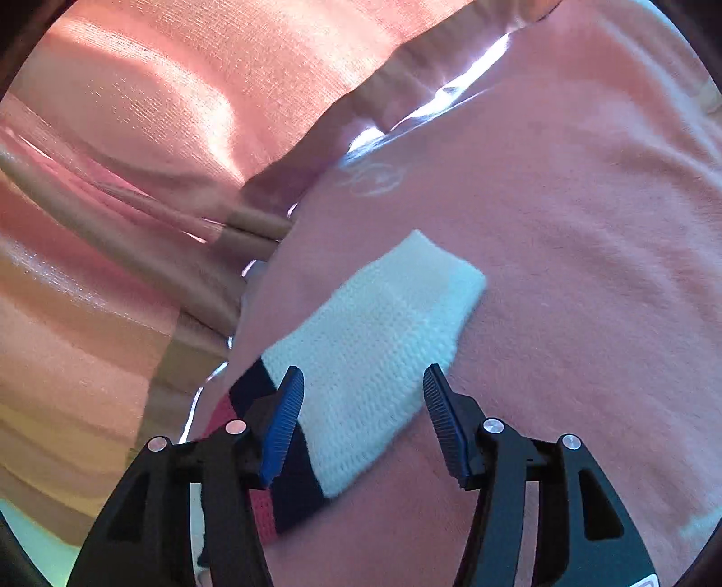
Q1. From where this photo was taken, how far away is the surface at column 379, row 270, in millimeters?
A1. 188 mm

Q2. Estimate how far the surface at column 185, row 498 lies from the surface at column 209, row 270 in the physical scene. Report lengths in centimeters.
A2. 28 cm

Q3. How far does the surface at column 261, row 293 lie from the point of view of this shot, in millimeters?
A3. 284 mm

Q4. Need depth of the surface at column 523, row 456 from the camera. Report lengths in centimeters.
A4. 6 cm

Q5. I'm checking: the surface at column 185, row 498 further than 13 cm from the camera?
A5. no

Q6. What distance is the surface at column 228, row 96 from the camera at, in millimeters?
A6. 210 mm

